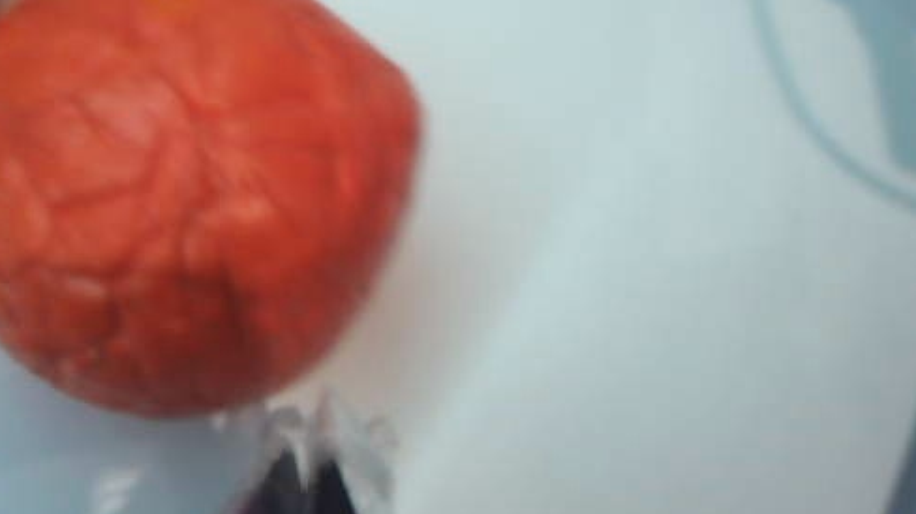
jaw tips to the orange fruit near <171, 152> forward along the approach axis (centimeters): 2.5
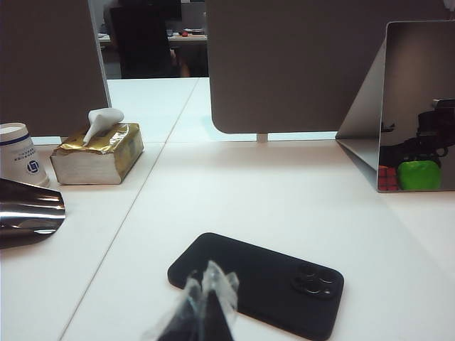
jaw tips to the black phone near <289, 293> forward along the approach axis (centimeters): 14.0
